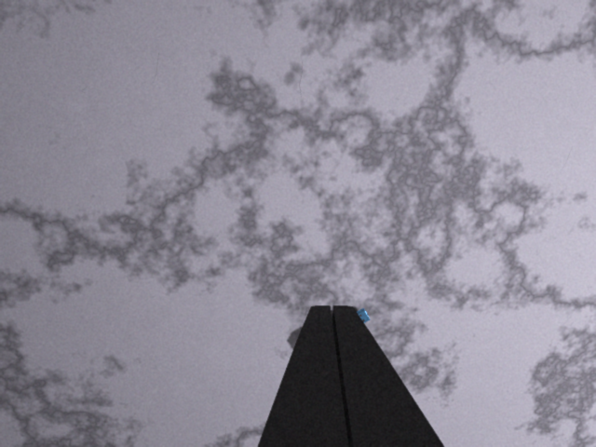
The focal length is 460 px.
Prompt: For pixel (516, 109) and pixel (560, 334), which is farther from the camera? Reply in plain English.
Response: I'd go with pixel (560, 334).

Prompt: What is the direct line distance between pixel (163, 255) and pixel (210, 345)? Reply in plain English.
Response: Estimated: 5.7 cm.

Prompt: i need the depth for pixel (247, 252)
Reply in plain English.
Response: Around 23.1 cm.

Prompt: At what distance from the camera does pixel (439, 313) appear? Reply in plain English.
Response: About 25.7 cm from the camera.

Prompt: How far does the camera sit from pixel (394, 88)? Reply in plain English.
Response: Pixel (394, 88) sits about 21.2 cm away.

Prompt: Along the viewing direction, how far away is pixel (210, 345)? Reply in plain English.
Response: That's 24.7 cm.

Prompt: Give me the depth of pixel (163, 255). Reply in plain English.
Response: It's about 22.7 cm away.

